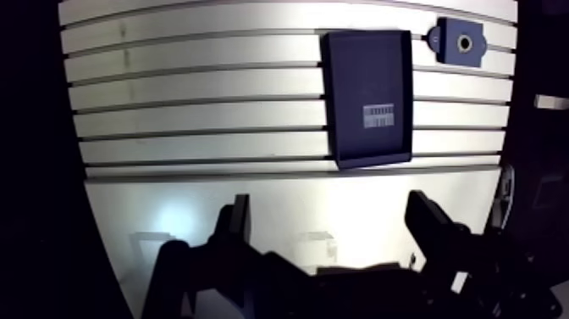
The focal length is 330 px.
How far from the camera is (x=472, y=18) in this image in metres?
0.431

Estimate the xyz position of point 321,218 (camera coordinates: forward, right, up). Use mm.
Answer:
(562, 86, -98)

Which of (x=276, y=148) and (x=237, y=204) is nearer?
(x=237, y=204)

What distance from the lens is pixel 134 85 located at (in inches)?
18.57

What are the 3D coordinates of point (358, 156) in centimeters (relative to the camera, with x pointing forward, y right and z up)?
(51.3, 13.9, 1.0)

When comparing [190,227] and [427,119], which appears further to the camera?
[190,227]

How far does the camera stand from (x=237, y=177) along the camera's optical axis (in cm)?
52.8

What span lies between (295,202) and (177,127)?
0.230 meters

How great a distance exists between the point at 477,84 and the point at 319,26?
0.978ft

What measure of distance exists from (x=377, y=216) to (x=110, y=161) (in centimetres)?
48.8

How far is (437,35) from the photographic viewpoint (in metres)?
0.435

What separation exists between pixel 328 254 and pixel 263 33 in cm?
40.9

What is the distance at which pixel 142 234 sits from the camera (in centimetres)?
56.6

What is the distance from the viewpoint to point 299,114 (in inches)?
19.50

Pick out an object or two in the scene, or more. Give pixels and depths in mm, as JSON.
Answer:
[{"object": "small white label", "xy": [378, 115], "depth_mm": 490}, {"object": "small dark housing", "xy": [457, 43], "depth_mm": 424}, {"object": "table", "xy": [212, 110], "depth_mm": 491}]

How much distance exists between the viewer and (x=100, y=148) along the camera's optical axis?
1.678 ft

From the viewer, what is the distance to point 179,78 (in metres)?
0.470

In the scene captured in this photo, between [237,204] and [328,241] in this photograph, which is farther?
[328,241]
